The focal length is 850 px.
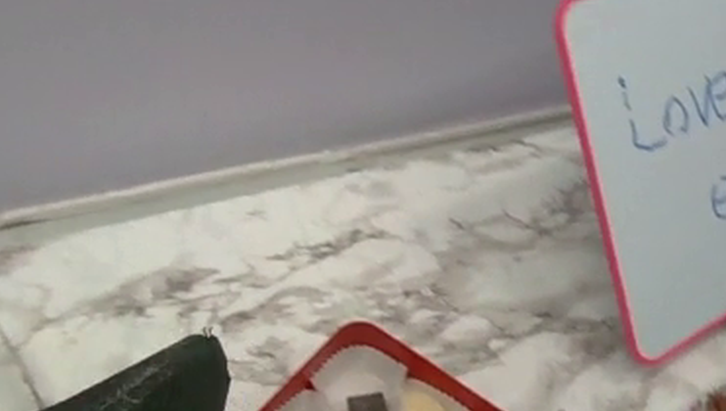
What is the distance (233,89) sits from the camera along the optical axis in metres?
0.73

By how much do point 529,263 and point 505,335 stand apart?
8.2cm

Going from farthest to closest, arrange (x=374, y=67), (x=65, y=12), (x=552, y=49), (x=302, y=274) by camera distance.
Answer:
1. (x=552, y=49)
2. (x=374, y=67)
3. (x=302, y=274)
4. (x=65, y=12)

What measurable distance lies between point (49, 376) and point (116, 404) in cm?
57.1

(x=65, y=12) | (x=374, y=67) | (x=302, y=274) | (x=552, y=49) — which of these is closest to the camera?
(x=65, y=12)

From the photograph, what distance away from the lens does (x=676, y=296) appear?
0.66 metres

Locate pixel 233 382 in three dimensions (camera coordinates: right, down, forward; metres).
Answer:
(-0.092, 0.132, 0.649)

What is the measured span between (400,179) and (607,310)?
226mm

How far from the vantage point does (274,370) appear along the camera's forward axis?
25.87 inches

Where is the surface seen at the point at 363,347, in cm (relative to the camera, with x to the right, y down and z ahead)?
(0.3, 10.7, 64.2)

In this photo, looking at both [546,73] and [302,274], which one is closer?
[302,274]

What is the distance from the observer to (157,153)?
2.479 feet

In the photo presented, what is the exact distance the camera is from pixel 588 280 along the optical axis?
72.9 cm

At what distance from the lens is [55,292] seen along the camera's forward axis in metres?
0.69

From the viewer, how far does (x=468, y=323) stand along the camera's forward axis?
0.69 metres

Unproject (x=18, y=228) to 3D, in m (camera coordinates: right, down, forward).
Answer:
(-0.268, 0.019, 0.734)

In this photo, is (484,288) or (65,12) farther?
(484,288)

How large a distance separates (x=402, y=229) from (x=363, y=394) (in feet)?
0.59

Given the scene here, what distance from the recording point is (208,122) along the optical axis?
0.75 meters

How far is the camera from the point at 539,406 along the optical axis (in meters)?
0.65

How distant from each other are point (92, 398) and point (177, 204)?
0.65 meters

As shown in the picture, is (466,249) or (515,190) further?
(515,190)

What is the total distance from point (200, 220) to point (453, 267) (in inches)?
8.49
